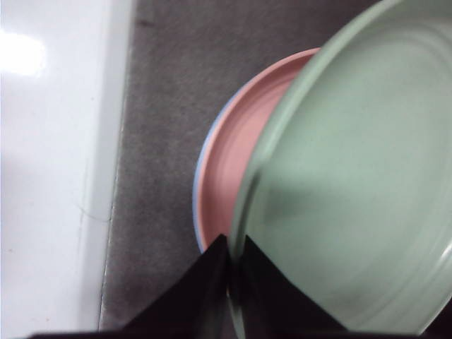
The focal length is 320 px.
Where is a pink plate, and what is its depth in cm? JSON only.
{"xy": [229, 143], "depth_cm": 21.5}
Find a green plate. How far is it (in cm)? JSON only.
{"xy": [344, 200], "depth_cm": 15.7}
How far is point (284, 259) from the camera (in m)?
0.146
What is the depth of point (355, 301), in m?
0.177
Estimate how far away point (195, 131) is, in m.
0.225
